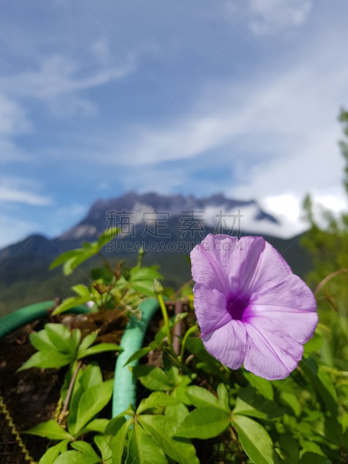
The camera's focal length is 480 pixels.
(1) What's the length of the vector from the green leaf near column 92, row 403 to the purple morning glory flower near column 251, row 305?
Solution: Looks like 11.6 centimeters.
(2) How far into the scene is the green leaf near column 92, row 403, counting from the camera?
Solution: Looks like 29.9 centimeters.
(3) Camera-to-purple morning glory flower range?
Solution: Looks like 28.0 centimeters.
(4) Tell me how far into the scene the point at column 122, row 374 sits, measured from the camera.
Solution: That's 30.4 centimeters.
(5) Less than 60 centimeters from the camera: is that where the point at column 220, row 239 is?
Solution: Yes.
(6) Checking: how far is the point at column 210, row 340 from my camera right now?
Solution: About 24.7 centimeters.
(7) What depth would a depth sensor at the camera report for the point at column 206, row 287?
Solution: Looks like 25.7 centimeters.
